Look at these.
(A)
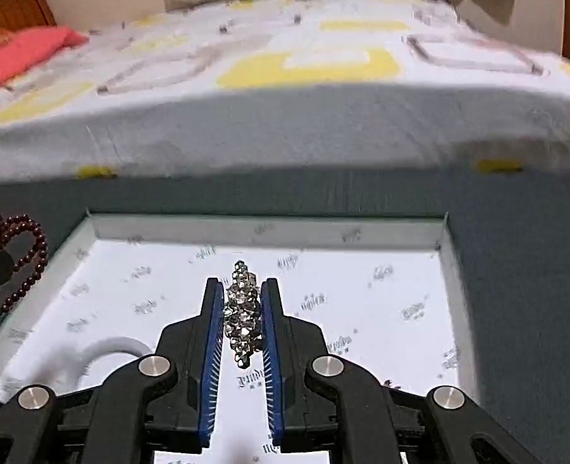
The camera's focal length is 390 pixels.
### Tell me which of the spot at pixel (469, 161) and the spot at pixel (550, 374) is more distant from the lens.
The spot at pixel (469, 161)

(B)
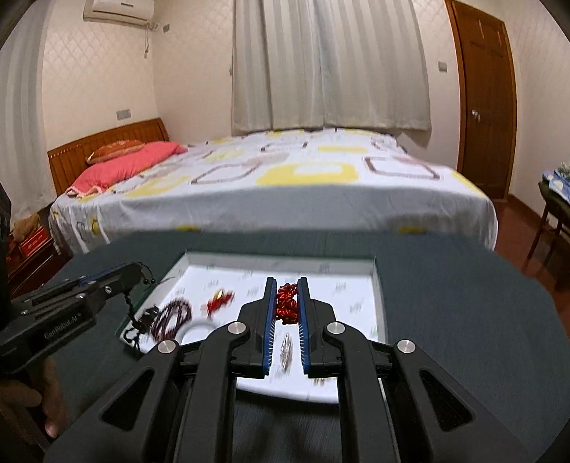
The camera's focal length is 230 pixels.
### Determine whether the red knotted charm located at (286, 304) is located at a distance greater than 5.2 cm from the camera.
Yes

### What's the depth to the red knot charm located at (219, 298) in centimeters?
32.1 cm

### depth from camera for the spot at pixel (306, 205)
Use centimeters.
50.9 cm

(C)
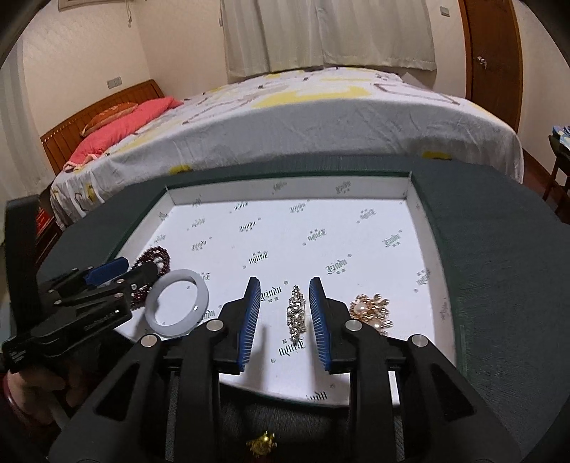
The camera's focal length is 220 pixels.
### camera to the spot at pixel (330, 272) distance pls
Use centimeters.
17.8 cm

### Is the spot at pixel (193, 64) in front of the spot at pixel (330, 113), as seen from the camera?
No

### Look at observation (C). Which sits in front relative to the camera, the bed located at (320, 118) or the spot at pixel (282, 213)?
The spot at pixel (282, 213)

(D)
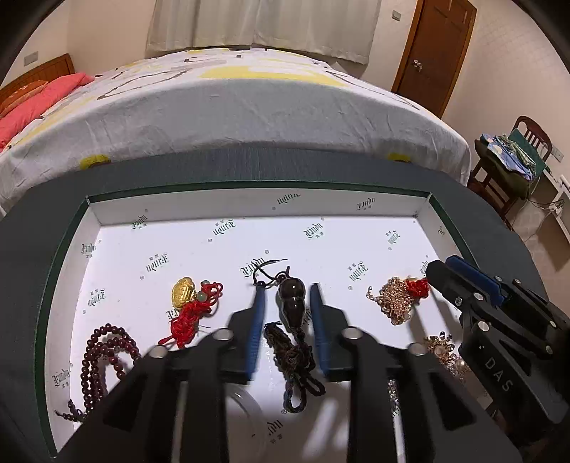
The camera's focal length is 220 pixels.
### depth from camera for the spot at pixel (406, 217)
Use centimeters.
20.8 cm

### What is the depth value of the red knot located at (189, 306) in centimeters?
11.4 cm

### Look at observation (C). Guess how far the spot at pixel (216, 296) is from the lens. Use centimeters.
18.0 cm

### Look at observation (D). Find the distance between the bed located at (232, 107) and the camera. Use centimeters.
26.9 cm

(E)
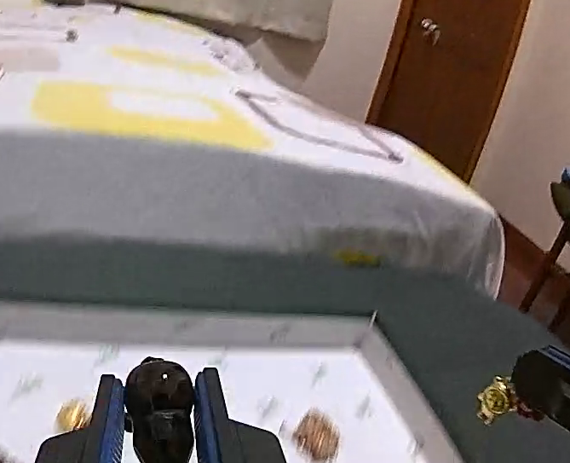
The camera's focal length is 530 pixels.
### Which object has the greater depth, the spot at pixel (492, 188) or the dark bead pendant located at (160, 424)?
The spot at pixel (492, 188)

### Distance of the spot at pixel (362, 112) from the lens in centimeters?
230.7 cm

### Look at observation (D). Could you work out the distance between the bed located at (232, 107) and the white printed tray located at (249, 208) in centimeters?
20.2 cm

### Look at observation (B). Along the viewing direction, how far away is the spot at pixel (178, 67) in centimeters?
160.7 cm

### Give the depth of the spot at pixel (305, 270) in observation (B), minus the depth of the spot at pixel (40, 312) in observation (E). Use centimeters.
5.3 cm

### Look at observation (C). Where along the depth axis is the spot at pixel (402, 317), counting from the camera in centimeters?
13.5 cm

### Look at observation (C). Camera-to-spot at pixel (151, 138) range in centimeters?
54.0 cm

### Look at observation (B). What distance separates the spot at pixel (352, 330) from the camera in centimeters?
7.7 cm

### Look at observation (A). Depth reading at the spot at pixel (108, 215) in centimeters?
34.6 cm

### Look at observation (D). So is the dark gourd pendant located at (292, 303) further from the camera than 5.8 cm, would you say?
Yes

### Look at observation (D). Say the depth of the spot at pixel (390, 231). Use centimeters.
19.1 cm

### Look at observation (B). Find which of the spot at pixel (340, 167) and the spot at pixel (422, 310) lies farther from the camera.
The spot at pixel (340, 167)

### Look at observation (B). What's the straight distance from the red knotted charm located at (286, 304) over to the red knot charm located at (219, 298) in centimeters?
22.8 cm

